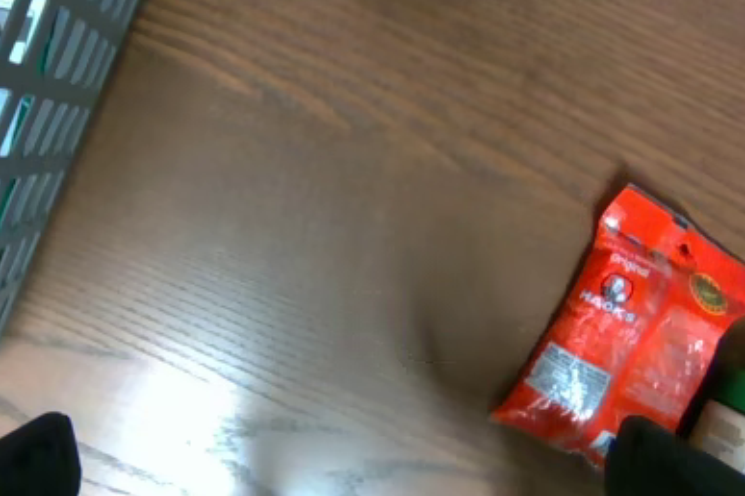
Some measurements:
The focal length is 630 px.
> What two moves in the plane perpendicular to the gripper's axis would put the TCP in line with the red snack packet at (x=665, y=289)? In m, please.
0.197 m right, 0.124 m down
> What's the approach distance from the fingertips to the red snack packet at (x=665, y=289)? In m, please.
0.249 m
